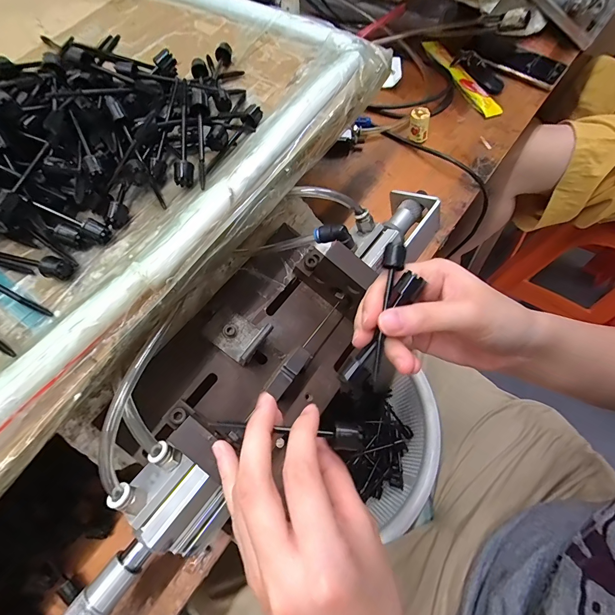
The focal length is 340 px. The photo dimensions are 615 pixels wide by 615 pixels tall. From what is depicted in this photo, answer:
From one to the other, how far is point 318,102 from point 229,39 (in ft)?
0.509

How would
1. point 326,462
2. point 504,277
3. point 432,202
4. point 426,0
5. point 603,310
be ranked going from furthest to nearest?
point 504,277, point 603,310, point 426,0, point 432,202, point 326,462

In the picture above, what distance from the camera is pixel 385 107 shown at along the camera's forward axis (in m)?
0.513

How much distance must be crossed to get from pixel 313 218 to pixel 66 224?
0.773 ft

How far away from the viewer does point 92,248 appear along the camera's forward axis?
0.251 meters

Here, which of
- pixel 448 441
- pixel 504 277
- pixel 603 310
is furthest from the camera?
pixel 504 277

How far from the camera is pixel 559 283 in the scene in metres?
1.333

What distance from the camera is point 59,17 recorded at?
40.1cm

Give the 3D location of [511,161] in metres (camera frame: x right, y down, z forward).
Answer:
(0.357, -0.256, 0.594)

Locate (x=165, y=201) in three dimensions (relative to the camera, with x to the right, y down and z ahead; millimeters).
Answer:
(-112, -84, 267)

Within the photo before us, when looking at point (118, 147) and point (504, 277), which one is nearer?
point (118, 147)

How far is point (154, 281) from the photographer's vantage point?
22.4 centimetres

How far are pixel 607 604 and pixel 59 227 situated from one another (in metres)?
0.421

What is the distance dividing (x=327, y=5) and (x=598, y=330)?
2.231 feet

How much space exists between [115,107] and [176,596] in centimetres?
38.7

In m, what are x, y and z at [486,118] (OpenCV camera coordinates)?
(0.275, -0.288, 0.518)

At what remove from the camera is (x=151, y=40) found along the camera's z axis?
36.6 cm

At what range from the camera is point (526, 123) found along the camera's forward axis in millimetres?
510

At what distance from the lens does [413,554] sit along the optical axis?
16.00 inches

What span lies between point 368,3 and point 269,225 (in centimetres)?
50.3

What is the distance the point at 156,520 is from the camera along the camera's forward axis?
21.4 centimetres

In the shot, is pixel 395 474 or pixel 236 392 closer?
pixel 236 392

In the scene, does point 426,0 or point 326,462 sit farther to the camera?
point 426,0
